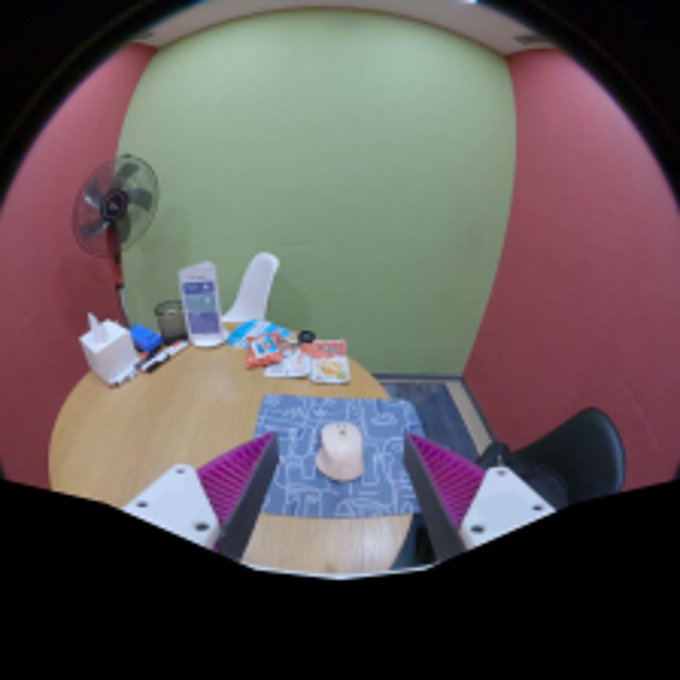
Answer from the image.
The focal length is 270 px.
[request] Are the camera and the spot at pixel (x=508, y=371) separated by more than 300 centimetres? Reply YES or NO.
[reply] NO
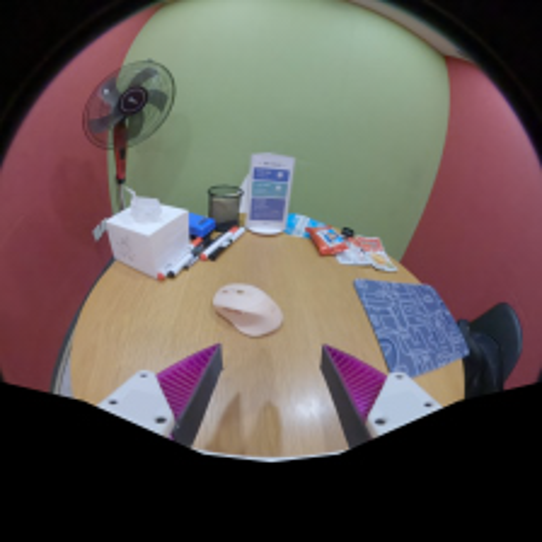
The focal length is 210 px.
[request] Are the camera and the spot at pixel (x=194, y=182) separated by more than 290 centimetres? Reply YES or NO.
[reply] NO
